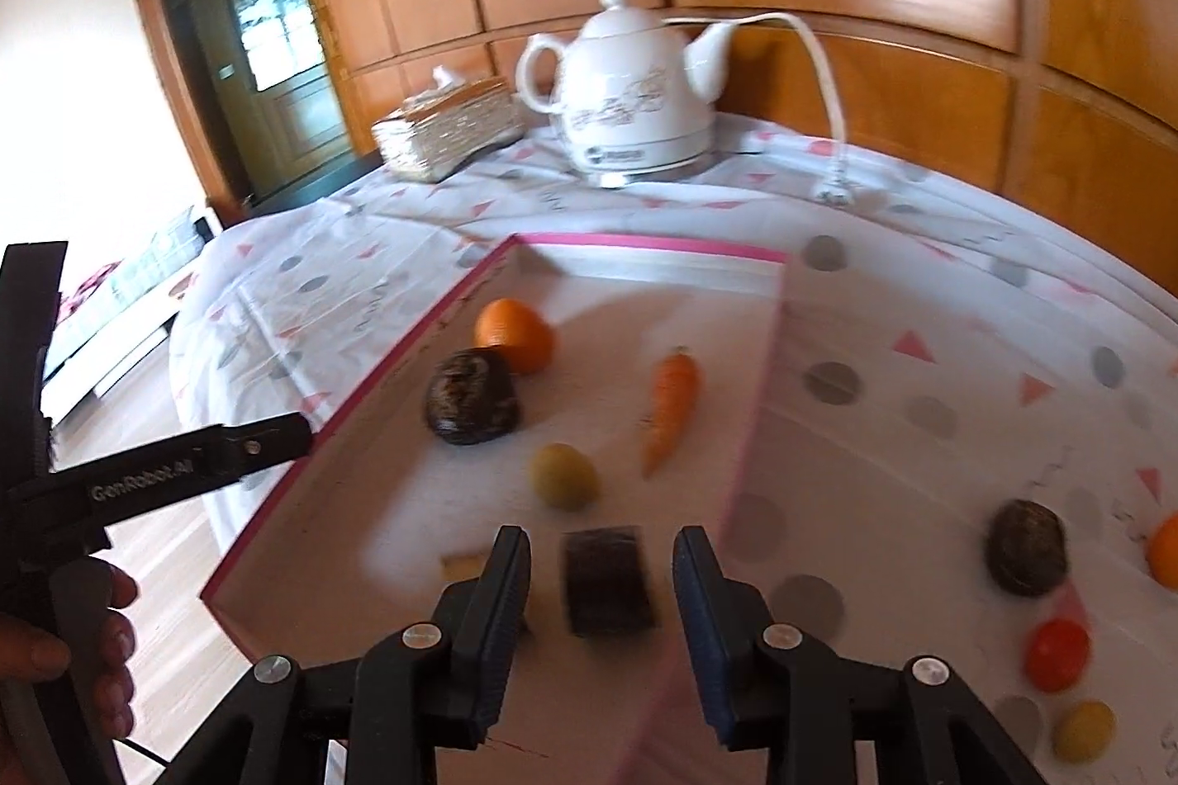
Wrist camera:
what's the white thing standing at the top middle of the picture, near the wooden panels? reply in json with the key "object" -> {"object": "electric kettle"}
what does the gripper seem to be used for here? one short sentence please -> it seems to be sorting or moving fruit, veg and other small items between the table and a shallow box.
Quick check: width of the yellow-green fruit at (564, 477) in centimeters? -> about 2.5 cm
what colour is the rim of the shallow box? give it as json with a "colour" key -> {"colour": "pink"}
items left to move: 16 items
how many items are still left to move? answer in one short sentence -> there are 16 items left to move.
